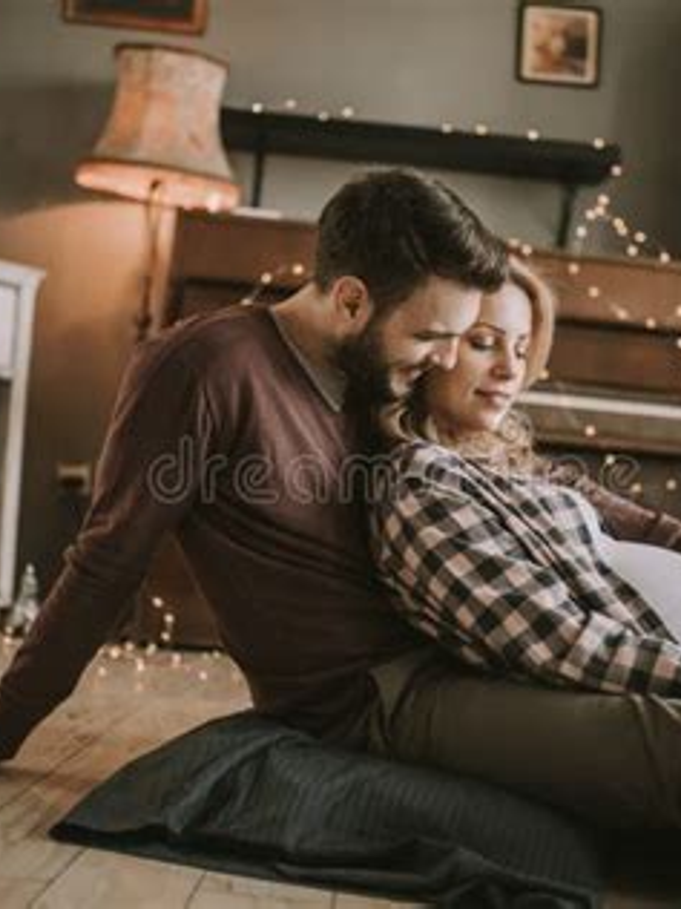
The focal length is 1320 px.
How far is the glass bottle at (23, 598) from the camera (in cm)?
345.3
